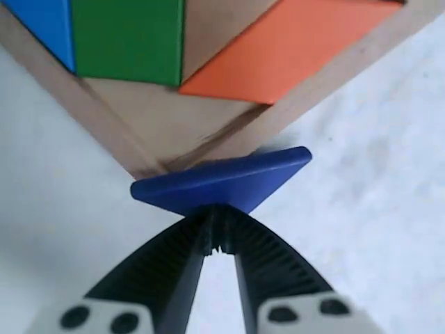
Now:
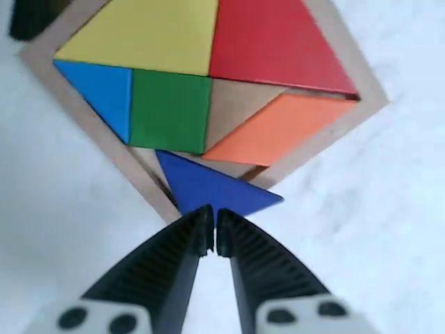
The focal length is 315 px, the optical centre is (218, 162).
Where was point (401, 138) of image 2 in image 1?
out of view
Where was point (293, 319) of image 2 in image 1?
on the gripper
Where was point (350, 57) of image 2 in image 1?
out of view
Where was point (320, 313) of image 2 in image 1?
on the gripper
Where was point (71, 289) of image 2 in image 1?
[29, 265]
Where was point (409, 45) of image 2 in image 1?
out of view
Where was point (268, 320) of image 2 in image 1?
on the gripper
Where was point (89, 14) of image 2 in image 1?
out of view
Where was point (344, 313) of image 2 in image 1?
on the gripper
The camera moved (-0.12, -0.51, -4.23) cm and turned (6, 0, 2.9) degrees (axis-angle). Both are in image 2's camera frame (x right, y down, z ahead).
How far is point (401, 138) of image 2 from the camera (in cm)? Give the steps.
Same point in image 1: out of view, so can't triangulate
Depth ≈ 17.0 cm
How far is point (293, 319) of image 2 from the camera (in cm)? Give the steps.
Same point in image 1: it moves with the camera, so can't triangulate
Depth ≈ 7.3 cm
